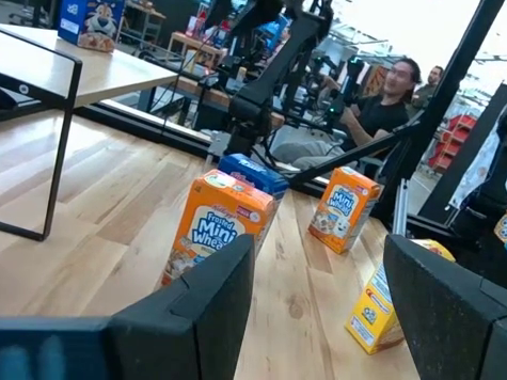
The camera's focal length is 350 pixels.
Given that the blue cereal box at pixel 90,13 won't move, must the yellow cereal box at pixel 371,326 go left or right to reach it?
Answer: left
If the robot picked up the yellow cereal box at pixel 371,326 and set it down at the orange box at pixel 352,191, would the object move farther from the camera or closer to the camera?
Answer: farther
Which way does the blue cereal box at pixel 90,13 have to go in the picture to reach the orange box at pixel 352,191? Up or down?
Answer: down
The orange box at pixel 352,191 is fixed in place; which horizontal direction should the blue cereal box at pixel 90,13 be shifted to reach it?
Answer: right
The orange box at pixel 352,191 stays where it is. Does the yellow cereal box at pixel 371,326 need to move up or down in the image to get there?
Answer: up
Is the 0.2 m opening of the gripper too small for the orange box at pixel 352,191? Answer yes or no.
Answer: No
